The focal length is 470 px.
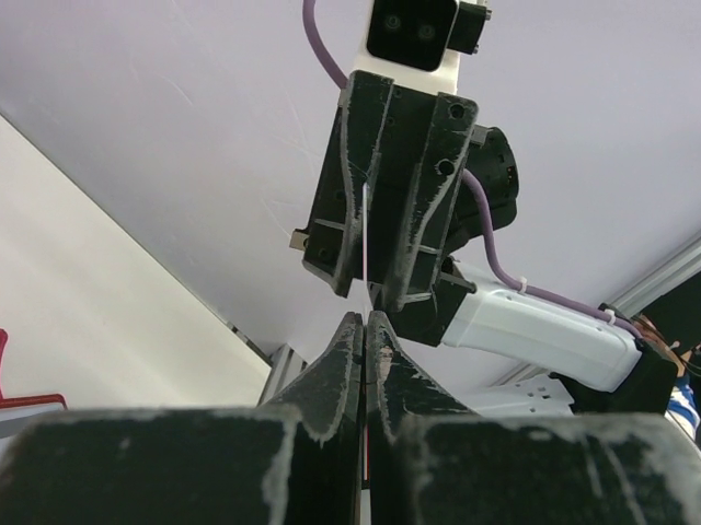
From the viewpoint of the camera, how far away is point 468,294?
0.349 metres

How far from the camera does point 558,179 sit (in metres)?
0.643

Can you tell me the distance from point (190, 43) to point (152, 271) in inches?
11.88

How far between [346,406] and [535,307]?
33.6 cm

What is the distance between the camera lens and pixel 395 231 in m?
0.241

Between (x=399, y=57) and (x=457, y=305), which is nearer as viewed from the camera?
(x=399, y=57)

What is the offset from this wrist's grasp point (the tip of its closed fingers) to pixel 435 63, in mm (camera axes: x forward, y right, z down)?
(101, 40, -125)

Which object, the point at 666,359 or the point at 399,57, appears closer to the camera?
the point at 399,57

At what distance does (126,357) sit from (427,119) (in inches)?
15.40

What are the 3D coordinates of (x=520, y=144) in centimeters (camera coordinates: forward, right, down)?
(62.8, 23.0, -15.9)

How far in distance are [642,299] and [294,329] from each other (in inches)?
21.02

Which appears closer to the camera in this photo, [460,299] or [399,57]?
[399,57]

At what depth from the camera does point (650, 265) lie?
68.0cm

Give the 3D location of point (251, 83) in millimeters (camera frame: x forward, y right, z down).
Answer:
(637, -132, -239)

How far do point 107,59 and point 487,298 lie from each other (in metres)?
0.587

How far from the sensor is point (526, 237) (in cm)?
66.7

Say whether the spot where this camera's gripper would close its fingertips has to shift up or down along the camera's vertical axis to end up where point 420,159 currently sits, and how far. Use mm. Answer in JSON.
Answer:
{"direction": "up", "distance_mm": 67}

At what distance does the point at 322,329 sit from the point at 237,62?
0.403 meters

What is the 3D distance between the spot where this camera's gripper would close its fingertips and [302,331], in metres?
0.615

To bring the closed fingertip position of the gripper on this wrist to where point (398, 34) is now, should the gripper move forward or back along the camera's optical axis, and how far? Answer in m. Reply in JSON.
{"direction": "forward", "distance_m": 0.096}

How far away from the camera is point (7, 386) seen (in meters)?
0.364

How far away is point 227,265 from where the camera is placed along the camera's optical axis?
28.27 inches

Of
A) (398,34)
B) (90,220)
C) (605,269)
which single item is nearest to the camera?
(398,34)

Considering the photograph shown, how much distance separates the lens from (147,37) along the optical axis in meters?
0.625

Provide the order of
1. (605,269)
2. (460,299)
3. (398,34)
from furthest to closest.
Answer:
(605,269), (460,299), (398,34)

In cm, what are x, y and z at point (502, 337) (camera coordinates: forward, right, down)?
(37.5, 12.2, 6.0)

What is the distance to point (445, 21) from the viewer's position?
235 millimetres
